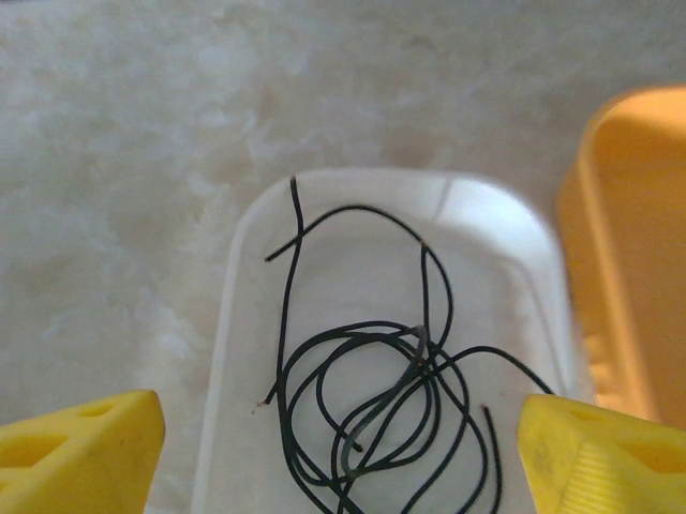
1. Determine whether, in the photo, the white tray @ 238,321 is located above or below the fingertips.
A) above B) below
A
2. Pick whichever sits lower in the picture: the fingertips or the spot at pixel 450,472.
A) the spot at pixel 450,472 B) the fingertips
A
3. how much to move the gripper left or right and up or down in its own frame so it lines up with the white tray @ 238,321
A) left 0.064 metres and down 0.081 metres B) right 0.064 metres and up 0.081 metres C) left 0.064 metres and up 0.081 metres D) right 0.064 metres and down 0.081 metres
A
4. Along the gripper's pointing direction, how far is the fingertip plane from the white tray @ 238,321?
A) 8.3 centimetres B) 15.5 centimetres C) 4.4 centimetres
B
